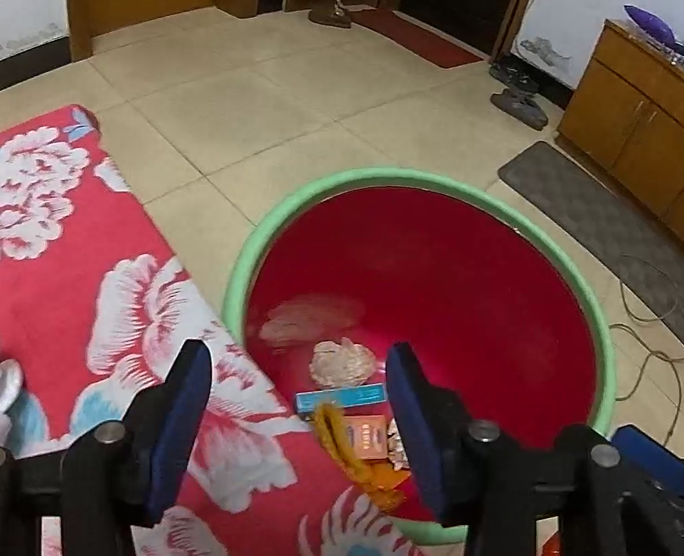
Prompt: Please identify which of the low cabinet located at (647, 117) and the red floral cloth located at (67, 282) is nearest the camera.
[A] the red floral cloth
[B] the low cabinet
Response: [A]

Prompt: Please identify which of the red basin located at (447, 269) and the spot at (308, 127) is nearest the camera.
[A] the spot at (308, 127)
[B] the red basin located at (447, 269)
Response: [B]

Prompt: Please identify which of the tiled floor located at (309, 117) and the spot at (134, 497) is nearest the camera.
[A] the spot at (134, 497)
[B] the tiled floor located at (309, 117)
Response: [A]

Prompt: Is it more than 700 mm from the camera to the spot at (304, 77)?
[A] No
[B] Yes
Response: [B]

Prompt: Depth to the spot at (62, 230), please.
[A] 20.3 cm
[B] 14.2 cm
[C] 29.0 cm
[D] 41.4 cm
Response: [A]

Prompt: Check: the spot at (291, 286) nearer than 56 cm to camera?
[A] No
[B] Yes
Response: [B]

